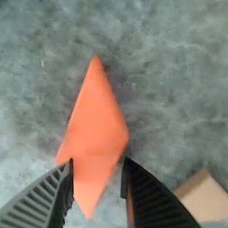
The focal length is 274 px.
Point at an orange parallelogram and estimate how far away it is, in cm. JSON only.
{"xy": [93, 134], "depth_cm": 10.6}
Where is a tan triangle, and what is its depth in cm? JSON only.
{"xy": [210, 200], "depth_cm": 12.2}
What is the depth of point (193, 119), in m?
0.113
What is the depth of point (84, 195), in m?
0.120
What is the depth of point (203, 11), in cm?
9.7
